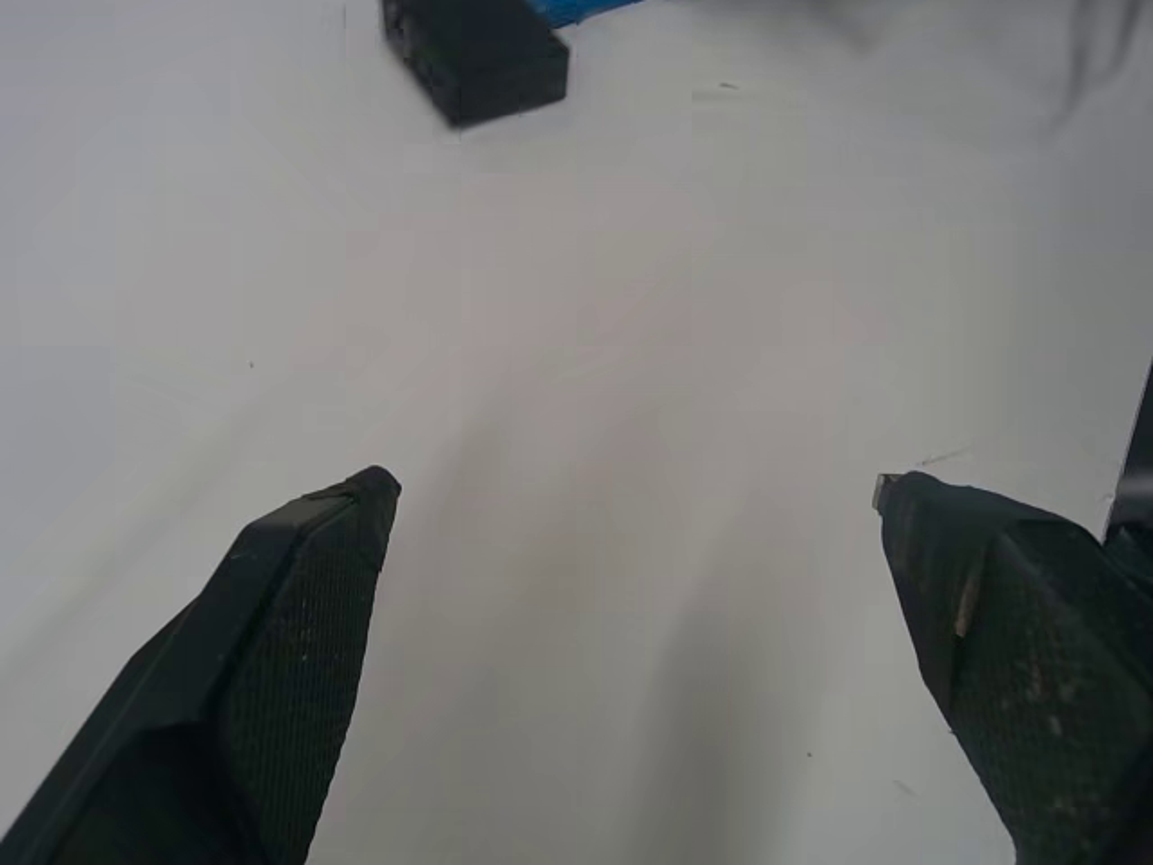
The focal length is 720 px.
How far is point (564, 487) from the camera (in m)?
0.167
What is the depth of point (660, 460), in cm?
17.3
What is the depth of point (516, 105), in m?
0.232
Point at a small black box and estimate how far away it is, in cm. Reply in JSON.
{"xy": [487, 58], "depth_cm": 22.2}
